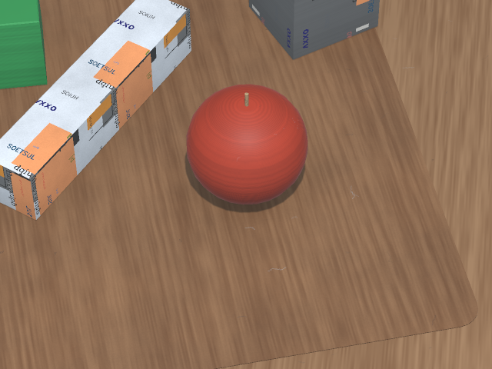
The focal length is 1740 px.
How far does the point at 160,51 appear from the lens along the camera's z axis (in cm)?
122.3

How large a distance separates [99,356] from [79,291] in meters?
0.053

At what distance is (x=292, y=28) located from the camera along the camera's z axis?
123.9cm

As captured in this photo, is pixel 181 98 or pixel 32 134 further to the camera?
pixel 181 98

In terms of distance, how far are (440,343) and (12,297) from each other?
274mm

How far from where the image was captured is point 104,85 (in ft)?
3.888

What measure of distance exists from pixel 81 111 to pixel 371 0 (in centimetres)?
23.6

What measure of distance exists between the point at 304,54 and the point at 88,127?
7.17 inches

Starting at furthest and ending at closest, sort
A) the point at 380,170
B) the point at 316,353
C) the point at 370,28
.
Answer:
the point at 370,28, the point at 380,170, the point at 316,353

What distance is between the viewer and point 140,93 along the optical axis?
1.221 m

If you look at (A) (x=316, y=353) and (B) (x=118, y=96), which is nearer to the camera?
(A) (x=316, y=353)

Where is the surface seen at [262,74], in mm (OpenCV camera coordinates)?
(12, -79, 1251)

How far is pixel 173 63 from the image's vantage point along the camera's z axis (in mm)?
1249

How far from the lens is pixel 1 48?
121.3 centimetres

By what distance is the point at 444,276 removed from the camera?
1128 mm

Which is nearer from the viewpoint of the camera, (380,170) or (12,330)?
(12,330)

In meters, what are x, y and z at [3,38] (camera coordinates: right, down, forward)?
(-0.168, -0.101, 1.206)

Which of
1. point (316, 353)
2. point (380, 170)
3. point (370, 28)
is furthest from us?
point (370, 28)

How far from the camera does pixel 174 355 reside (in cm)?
108.8

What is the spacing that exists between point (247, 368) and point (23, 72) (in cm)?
29.2

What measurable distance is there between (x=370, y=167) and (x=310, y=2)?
0.421ft

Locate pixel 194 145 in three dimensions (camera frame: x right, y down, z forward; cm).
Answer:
(-3.4, -2.5, 113.5)

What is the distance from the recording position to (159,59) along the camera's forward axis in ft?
4.024
